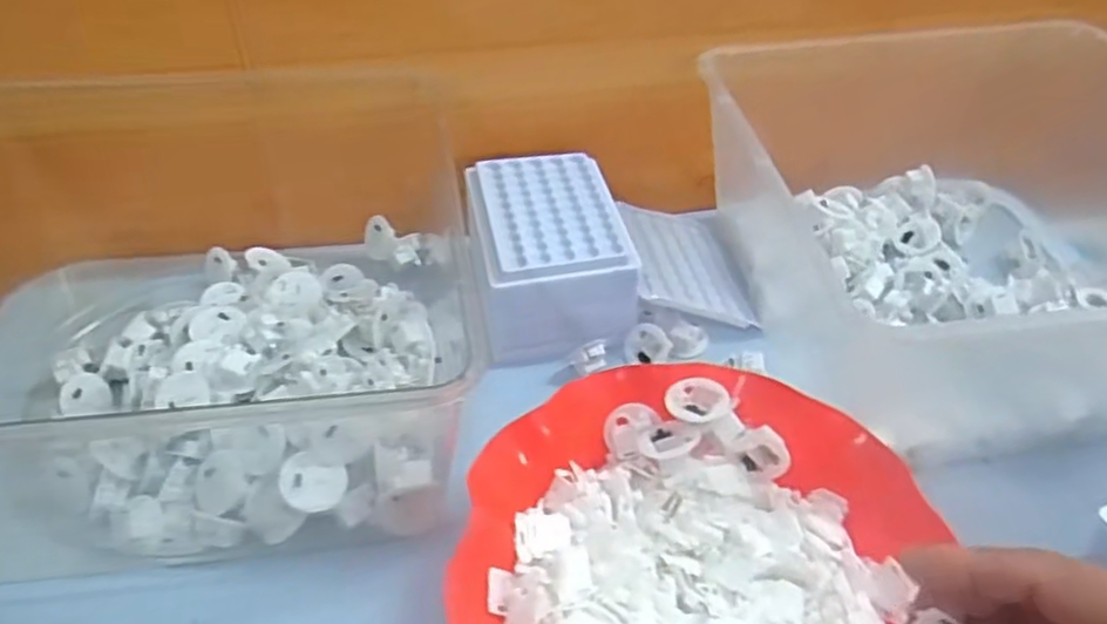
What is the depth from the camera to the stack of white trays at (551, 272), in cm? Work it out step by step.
Opposite edges: (549, 155), (549, 359)
True span parallel to the image plane: about 14.1 cm
Span in pixels = 359 - 155 = 204 px
Focal length: about 790 px
Distance from the camera = focal length * true span / span in pixels = 790 * 14.1 / 204 = 54.6 cm
